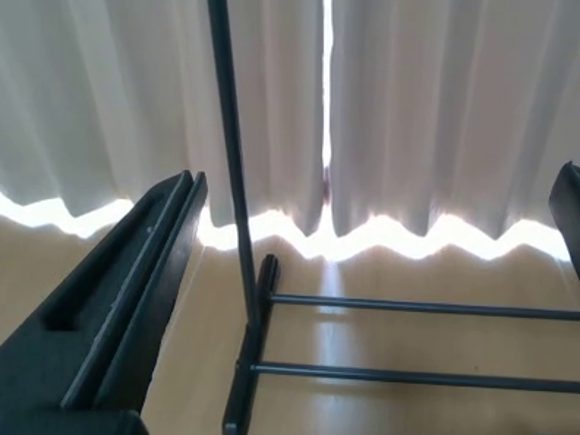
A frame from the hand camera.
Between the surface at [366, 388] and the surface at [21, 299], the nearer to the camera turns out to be the surface at [366, 388].
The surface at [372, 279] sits 1007 millimetres from the camera.
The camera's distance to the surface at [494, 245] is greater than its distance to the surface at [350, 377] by 196 millimetres.
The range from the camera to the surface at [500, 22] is 766 millimetres.
